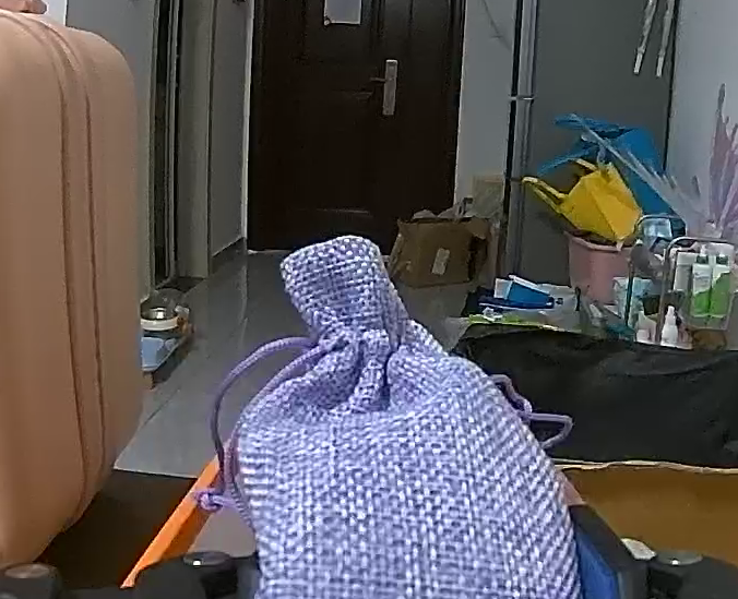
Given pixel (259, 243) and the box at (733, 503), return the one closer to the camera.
box at (733, 503)
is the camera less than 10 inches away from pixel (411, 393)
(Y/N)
Y
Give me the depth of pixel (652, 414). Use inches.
39.9
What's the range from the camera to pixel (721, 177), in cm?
207.5
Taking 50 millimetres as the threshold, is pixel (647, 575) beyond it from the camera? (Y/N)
Y
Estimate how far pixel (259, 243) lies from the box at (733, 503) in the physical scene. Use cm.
459.5
